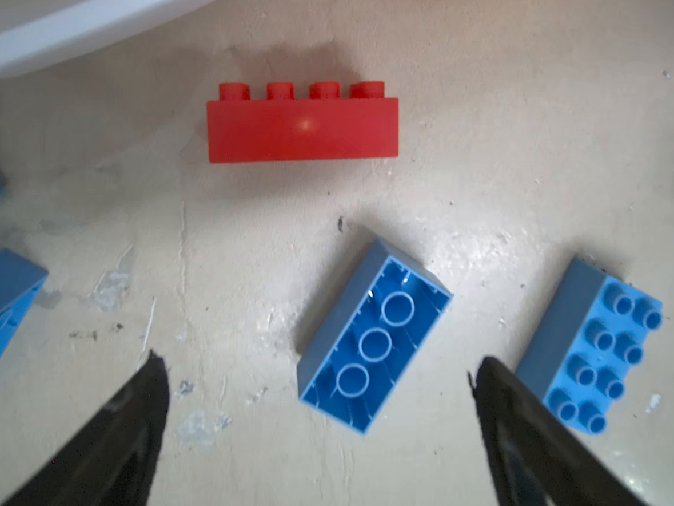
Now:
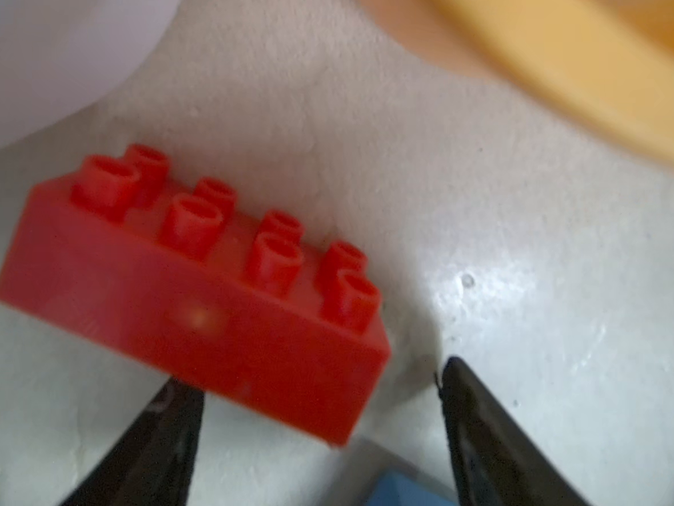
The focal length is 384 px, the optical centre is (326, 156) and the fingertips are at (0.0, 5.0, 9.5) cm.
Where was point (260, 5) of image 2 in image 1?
out of view
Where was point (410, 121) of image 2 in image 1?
[388, 25]
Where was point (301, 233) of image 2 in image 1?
[337, 82]
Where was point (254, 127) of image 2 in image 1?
[299, 26]
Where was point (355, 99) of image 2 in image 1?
[358, 11]
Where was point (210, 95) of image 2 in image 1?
[273, 6]
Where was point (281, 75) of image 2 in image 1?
out of view
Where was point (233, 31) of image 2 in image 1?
out of view
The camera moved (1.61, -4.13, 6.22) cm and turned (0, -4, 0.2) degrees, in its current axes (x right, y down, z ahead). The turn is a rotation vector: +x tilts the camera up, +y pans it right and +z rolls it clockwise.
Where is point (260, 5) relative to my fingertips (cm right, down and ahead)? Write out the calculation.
Same point in image 1: out of view, so can't triangulate
Depth by eye ~ 8.5 cm
Right of the camera ~ -1.5 cm
Down from the camera ~ -3.1 cm
From the fingertips = (right, down, depth) - fingertips = (-1.5, -3.1, 8.5) - (0.0, 5.0, 9.5) = (-1.5, -8.1, -1.0) cm
Between the fingers? no
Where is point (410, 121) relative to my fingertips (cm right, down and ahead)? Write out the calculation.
Same point in image 1: (388, 25)
Lens distortion: small, but non-square pixels can throw off triangulation
Depth by eye ~ 8.9 cm
Right of the camera = (x - centre x) * depth / focal length = (410 - 326) * 8.9 / 384 = 1.9 cm
Down from the camera = (y - centre y) * depth / focal length = (121 - 156) * 8.9 / 384 = -0.8 cm
From the fingertips = (right, down, depth) - fingertips = (1.9, -0.8, 8.9) - (0.0, 5.0, 9.5) = (1.9, -5.8, -0.6) cm
Between the fingers? no
